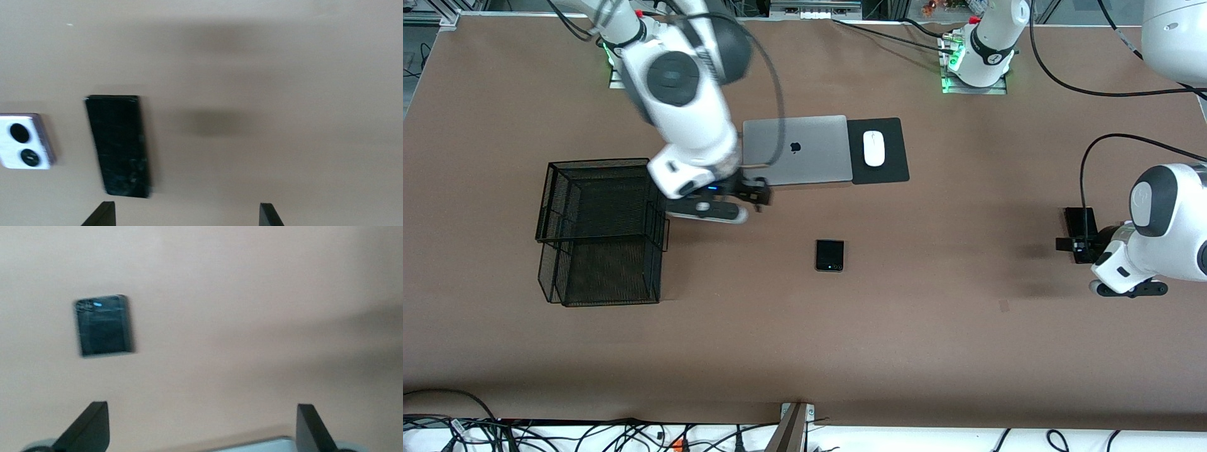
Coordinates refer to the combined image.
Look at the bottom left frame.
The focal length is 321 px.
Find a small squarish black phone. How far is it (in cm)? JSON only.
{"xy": [104, 325], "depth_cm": 45.2}
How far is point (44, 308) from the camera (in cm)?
45.4
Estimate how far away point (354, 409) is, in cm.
44.5
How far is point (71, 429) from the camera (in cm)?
12.4
